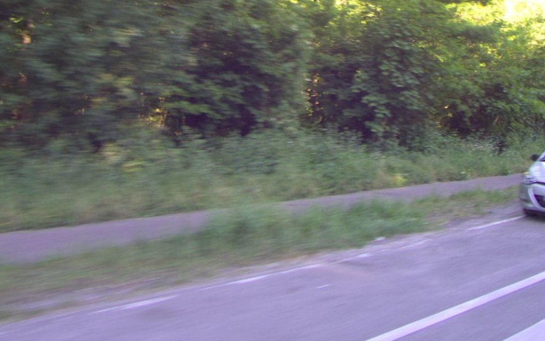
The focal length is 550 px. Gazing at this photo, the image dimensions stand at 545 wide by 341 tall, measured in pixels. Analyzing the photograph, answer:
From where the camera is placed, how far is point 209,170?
11.0 m

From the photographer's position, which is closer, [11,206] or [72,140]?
[11,206]

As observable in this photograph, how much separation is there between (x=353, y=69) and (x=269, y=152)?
23.6 feet

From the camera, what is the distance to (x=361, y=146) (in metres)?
16.8

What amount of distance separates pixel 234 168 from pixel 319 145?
3264 mm

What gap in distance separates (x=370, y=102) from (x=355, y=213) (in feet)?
23.0

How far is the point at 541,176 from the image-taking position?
9.81m

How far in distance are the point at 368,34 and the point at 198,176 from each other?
959cm

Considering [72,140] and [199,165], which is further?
[199,165]

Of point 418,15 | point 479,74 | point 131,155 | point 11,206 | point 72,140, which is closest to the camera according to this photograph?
point 11,206

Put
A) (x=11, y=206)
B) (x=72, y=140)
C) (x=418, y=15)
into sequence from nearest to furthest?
(x=11, y=206) → (x=72, y=140) → (x=418, y=15)

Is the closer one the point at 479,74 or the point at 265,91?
the point at 265,91

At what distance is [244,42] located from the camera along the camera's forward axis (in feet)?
41.8

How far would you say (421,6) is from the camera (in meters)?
15.0

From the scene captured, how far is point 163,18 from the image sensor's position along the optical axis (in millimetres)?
9263

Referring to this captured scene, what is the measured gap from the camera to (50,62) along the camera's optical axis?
987 centimetres

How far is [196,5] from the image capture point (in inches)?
365

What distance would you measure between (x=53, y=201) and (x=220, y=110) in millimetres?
6230

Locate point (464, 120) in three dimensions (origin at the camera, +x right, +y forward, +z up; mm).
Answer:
(7075, 21066, 1816)

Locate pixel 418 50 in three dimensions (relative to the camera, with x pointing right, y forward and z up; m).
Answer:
(4.27, 16.41, 3.41)

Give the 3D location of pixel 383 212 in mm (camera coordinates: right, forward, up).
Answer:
(1886, 9698, -679)

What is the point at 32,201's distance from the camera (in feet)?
27.4

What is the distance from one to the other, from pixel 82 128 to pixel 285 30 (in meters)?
6.27
